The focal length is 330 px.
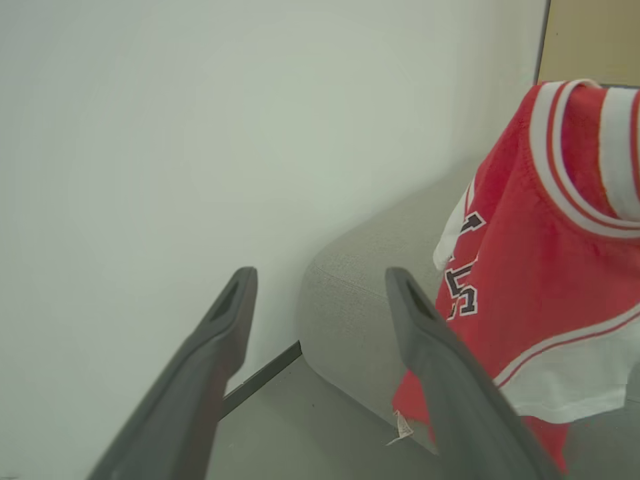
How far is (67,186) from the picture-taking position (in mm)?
379

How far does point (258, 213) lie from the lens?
1.915 ft

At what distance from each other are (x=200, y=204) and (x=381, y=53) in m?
0.488

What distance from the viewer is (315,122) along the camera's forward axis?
609mm

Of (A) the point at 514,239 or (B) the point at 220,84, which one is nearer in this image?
(A) the point at 514,239

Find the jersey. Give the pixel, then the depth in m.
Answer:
(543, 253), 0.215 m

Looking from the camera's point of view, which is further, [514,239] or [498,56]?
[498,56]

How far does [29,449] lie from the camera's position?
42.8 cm

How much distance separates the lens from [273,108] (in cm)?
53.8

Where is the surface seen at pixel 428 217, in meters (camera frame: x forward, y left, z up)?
(0.613, -0.205, 0.042)

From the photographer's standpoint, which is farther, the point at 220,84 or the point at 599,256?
the point at 220,84

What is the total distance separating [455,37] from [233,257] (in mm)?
829

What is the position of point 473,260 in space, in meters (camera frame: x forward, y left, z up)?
(0.255, -0.121, -0.016)

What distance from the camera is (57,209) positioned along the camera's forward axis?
14.93 inches

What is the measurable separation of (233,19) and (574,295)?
1.675 ft

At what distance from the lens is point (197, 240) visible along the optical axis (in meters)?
0.518

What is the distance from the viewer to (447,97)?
0.926m

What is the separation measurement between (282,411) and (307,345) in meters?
0.197

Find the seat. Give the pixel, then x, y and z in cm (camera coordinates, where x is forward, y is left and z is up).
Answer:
(355,293), at (48.7, -5.4, -8.0)
